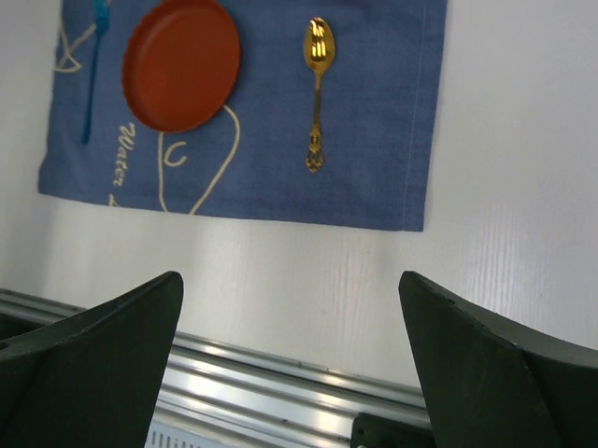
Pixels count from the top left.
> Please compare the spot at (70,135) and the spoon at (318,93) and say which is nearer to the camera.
the spoon at (318,93)
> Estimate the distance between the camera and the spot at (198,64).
459 mm
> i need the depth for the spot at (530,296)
339 mm
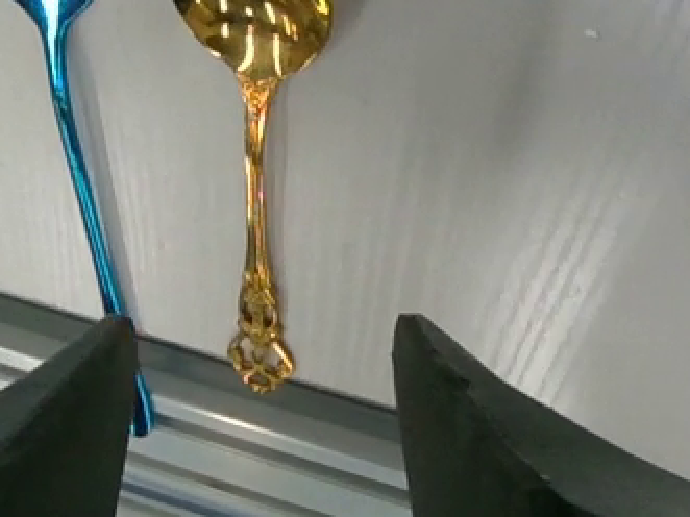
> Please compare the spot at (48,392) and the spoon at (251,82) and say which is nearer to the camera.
the spot at (48,392)
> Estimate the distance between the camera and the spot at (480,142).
179 mm
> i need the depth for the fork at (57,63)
186 mm
